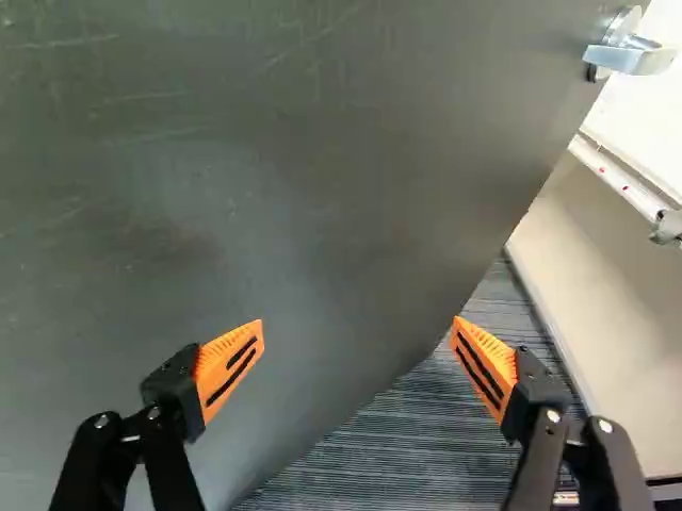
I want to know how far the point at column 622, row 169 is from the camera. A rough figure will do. 77 cm.
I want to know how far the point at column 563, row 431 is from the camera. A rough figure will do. 9 cm.
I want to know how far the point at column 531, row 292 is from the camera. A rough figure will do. 121 cm.
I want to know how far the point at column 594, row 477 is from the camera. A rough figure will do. 9 cm.
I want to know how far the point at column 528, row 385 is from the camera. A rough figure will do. 11 cm.
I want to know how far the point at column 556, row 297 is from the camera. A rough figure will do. 114 cm.
